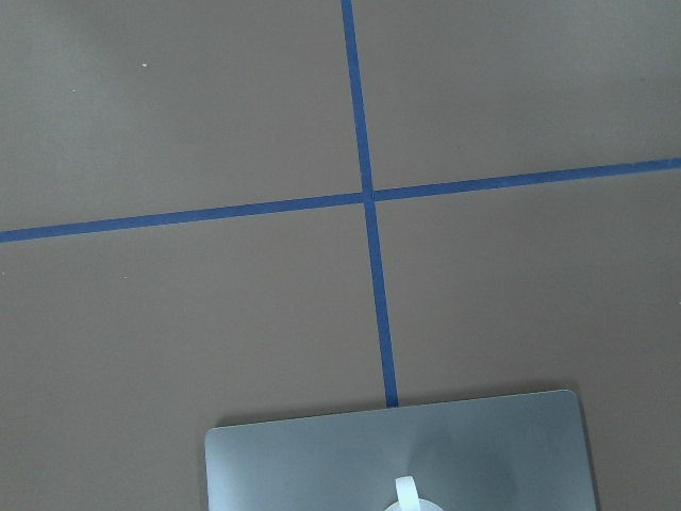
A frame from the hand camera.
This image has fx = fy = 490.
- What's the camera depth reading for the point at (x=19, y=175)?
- 45.0 centimetres.
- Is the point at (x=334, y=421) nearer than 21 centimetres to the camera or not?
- No.
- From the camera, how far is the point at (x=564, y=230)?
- 42.9 centimetres.
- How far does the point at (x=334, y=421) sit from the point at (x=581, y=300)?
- 23.1 centimetres.
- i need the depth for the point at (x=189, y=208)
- 44.2 centimetres.
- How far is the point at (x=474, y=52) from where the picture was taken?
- 45.5 centimetres.
